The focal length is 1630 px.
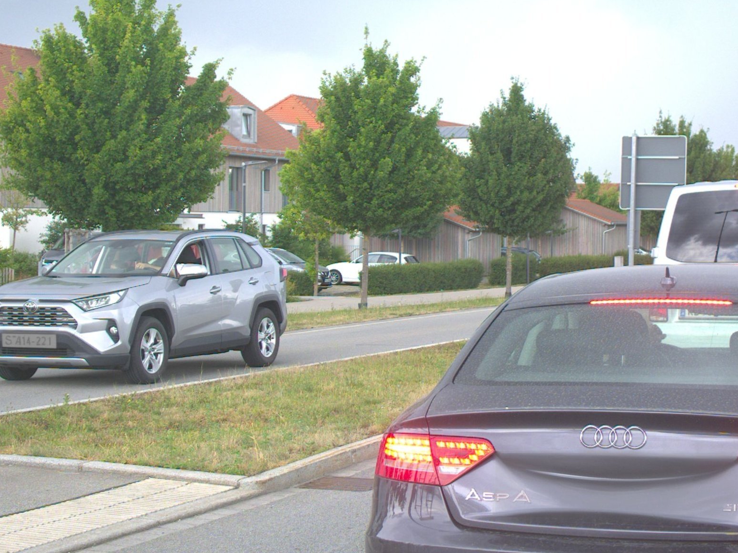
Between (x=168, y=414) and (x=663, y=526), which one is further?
(x=168, y=414)

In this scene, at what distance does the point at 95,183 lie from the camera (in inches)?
1185

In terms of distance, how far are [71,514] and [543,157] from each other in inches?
1748

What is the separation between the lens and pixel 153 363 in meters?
16.9

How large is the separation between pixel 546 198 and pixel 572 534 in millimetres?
47858

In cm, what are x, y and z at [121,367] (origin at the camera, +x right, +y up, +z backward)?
(-254, -93, -1669)

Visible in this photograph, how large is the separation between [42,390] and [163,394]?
251 centimetres

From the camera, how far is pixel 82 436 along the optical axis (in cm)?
1204

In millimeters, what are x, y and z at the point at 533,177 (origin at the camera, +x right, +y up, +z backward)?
(5213, 3122, -51914)

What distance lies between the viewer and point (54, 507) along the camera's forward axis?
916 centimetres

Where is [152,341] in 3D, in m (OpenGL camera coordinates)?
(-2.24, -0.67, -16.89)

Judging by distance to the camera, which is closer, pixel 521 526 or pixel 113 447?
pixel 521 526

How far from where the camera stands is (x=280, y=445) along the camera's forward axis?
11150mm

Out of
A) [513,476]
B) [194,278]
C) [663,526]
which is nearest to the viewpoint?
[663,526]

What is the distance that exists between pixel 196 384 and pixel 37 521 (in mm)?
8552

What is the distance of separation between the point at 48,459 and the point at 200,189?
20.4 m

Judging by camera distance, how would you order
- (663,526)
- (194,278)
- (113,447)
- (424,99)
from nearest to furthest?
(663,526)
(113,447)
(194,278)
(424,99)

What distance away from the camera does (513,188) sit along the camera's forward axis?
52.0 meters

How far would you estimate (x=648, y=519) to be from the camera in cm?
449

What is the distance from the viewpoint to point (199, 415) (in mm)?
13217

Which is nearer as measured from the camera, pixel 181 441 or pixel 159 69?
pixel 181 441

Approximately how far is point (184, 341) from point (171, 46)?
14453 mm

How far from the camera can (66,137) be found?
2998cm
